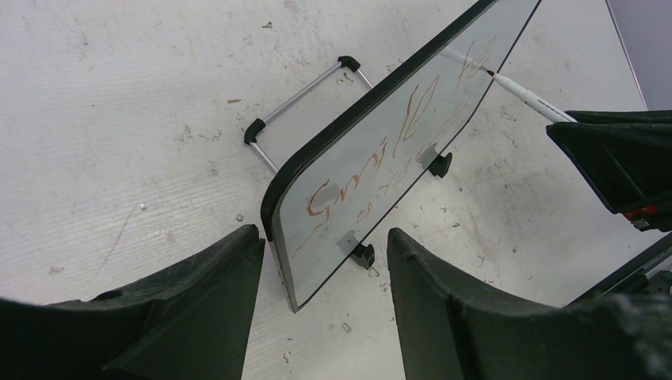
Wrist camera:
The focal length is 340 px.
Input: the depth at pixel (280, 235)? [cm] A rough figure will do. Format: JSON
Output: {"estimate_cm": 14}
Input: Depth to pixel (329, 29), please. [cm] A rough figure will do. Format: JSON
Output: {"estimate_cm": 38}
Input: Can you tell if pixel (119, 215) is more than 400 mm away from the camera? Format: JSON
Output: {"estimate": false}
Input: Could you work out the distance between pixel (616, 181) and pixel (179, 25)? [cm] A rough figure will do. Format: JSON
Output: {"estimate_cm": 39}
